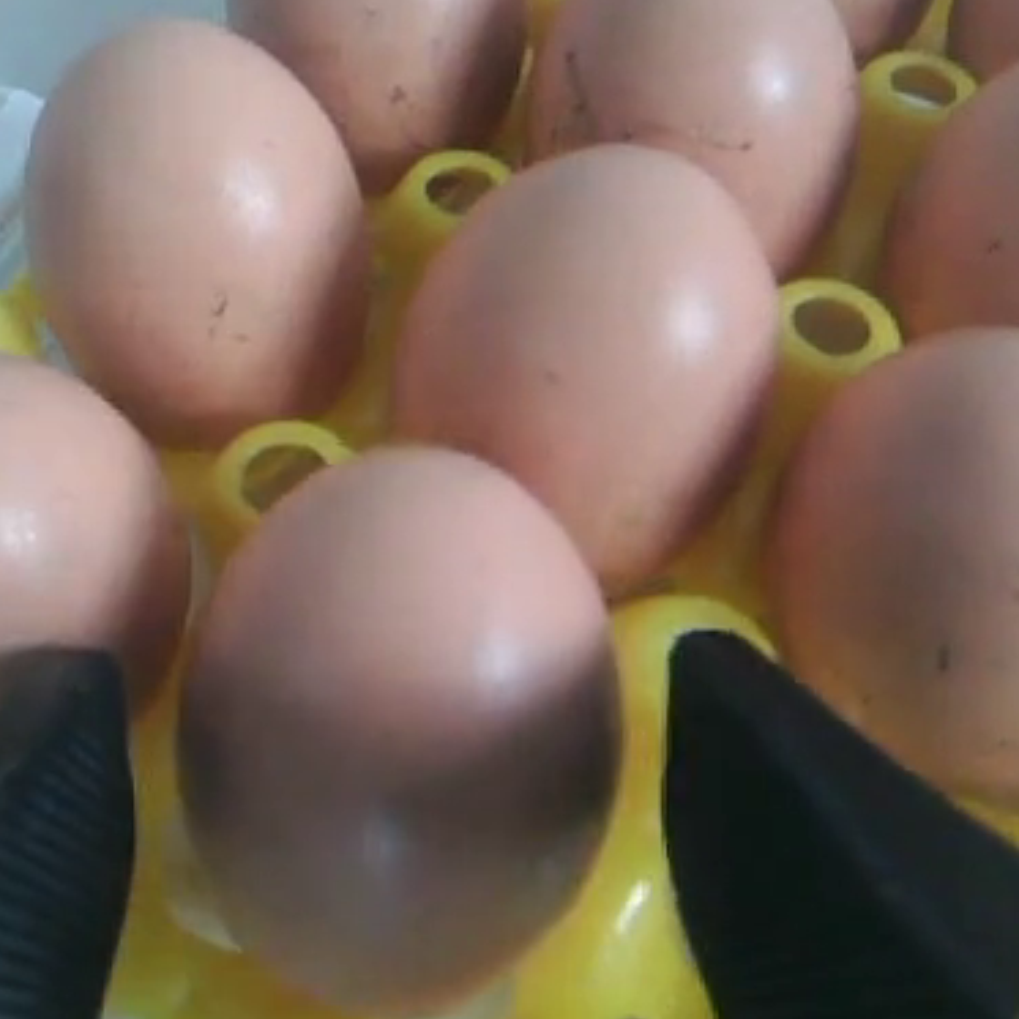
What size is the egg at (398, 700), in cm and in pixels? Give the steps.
Actual span ≈ 4.6 cm
Edges: (398, 446), (398, 1017)
Span in pixels = 1017 - 446 = 571 px
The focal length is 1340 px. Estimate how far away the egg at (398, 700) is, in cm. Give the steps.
Depth = focal length × actual span / span in pixels = 1340 × 4.6 / 571 = 10.8 cm
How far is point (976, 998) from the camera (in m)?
0.07
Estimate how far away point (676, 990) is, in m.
0.12
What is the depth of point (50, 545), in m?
0.12
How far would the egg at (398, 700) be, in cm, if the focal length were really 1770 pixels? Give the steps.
Depth = focal length × actual span / span in pixels = 1770 × 4.6 / 571 = 14.3 cm
